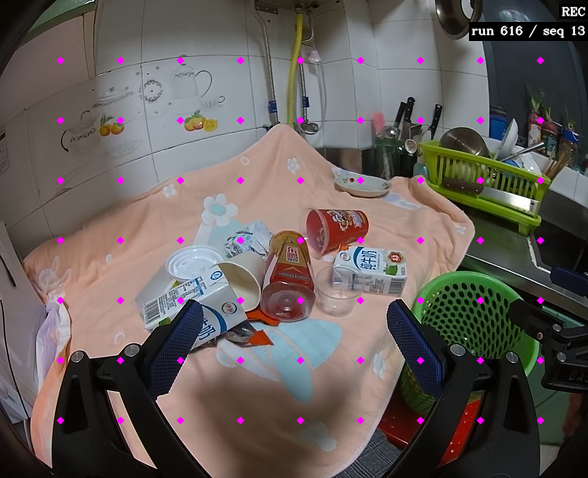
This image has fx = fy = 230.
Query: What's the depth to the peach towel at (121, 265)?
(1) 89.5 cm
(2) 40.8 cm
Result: (2)
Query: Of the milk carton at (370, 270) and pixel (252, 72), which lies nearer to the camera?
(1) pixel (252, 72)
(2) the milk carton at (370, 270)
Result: (2)
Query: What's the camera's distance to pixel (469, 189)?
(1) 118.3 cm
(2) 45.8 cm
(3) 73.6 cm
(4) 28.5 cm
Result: (2)
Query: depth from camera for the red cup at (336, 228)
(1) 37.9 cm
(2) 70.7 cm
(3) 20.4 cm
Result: (1)
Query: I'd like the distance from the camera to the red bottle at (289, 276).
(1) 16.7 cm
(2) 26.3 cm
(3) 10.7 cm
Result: (2)
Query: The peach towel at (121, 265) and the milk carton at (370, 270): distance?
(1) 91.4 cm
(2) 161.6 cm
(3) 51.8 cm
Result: (3)
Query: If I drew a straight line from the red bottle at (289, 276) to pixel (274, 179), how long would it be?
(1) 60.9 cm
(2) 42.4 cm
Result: (2)
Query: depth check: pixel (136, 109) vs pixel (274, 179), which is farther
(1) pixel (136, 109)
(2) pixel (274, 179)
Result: (2)
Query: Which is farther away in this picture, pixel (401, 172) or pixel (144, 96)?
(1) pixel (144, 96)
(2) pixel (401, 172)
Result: (2)
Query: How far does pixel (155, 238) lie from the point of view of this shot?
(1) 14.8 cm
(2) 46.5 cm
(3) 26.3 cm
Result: (2)
